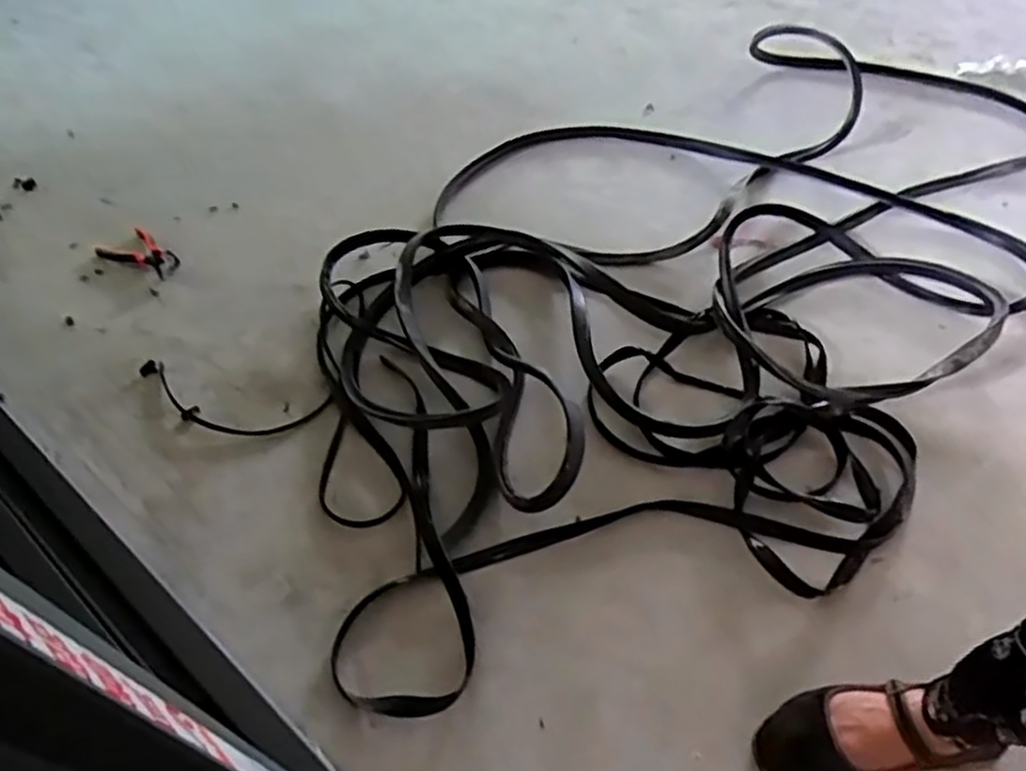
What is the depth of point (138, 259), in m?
1.347
